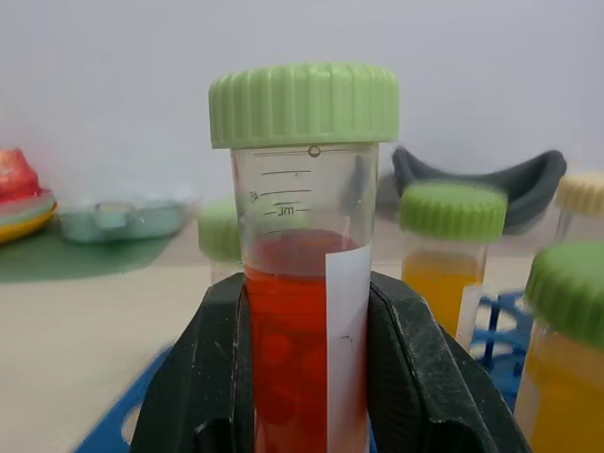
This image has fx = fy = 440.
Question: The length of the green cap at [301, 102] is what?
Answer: 3.3 centimetres.

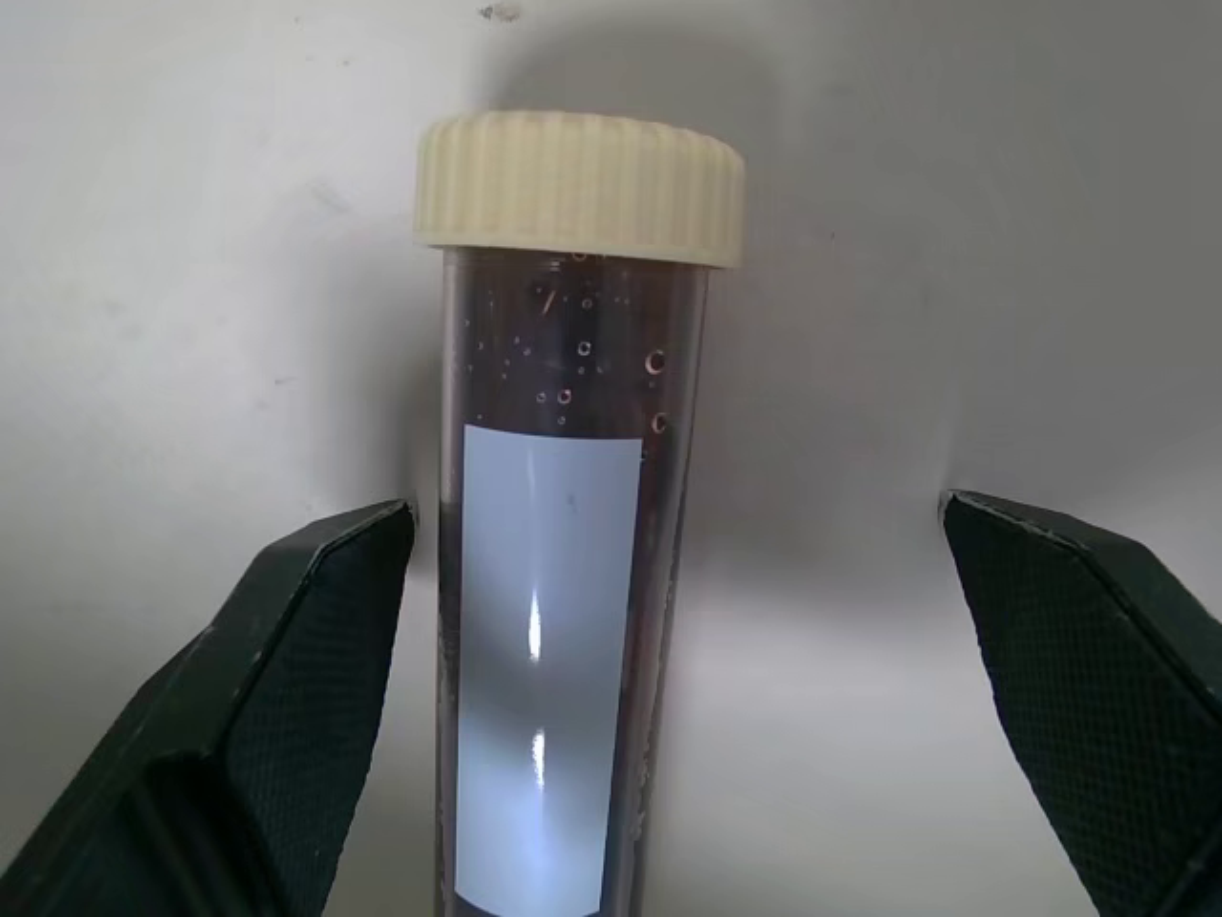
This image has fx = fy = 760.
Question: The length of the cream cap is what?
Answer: 3.2 centimetres.

